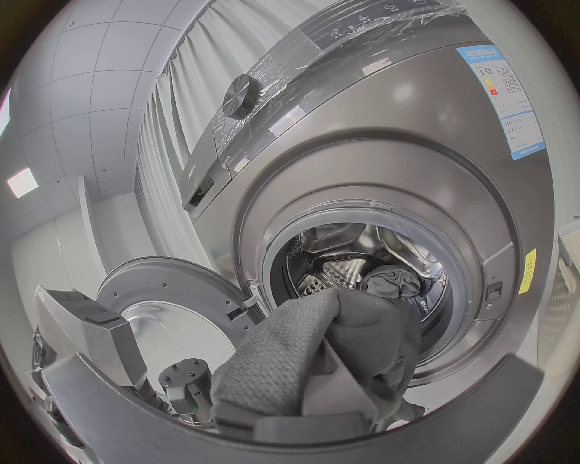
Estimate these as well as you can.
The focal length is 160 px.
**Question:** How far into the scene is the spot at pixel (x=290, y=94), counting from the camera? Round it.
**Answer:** Roughly 13 cm.

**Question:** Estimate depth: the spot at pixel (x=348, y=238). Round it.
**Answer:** Maybe 47 cm.

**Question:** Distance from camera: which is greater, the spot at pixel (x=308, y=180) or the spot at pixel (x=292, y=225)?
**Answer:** The spot at pixel (x=292, y=225) is further.

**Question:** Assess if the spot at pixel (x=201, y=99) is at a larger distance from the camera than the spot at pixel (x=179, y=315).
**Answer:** Yes

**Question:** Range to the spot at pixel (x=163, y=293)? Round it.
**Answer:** 24 cm.

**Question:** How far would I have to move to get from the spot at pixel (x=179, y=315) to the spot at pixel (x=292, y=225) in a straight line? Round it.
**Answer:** I get 28 cm.

